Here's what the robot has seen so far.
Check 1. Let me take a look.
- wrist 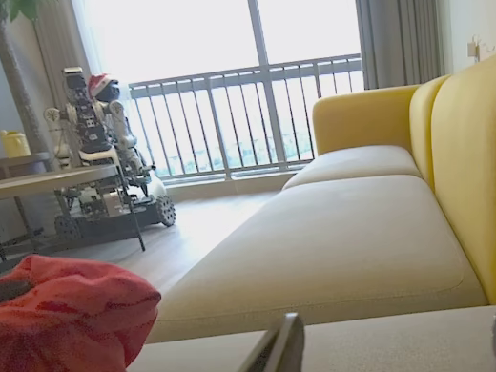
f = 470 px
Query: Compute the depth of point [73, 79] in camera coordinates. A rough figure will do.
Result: around 3.2 metres
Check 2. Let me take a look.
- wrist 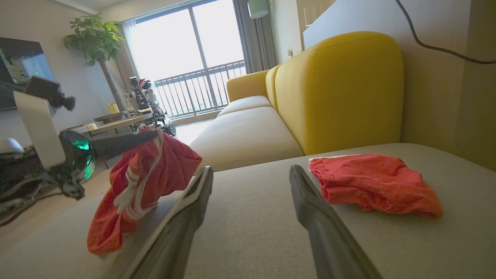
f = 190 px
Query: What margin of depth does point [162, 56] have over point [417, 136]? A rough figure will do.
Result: around 3.2 metres
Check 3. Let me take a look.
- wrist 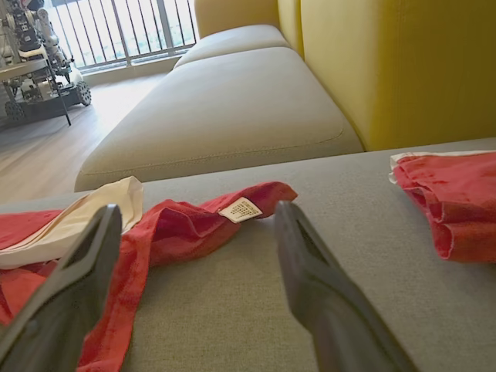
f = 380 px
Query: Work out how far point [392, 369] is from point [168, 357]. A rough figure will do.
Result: around 0.2 metres
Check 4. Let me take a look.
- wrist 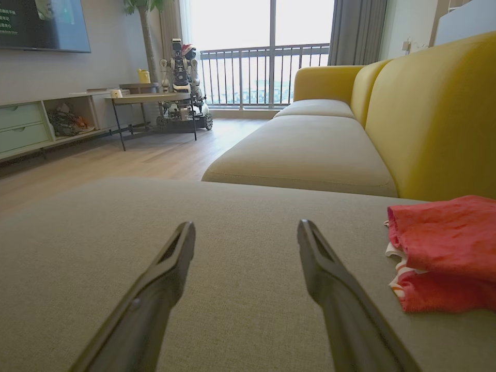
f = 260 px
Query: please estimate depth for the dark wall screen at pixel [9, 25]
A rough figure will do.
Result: around 1.9 metres
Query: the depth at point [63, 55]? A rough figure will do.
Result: around 2.4 metres
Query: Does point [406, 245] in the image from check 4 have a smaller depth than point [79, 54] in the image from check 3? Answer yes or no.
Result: yes
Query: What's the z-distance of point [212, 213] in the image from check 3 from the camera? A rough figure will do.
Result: around 0.3 metres
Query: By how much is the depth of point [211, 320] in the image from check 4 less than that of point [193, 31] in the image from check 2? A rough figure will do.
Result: 3.4 metres
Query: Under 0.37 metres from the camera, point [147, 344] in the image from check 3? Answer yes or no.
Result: yes
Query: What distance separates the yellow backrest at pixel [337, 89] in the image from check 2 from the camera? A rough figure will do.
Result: around 0.6 metres
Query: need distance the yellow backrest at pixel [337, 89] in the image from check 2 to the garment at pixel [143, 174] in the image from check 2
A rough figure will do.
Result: around 0.6 metres
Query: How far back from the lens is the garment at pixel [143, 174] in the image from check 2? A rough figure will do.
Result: around 0.3 metres
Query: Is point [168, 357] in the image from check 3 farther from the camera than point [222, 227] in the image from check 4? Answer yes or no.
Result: no
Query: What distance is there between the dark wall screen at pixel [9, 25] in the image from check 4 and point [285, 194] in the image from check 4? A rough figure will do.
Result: around 2.7 metres
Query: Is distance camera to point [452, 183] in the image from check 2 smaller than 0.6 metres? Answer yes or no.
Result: yes
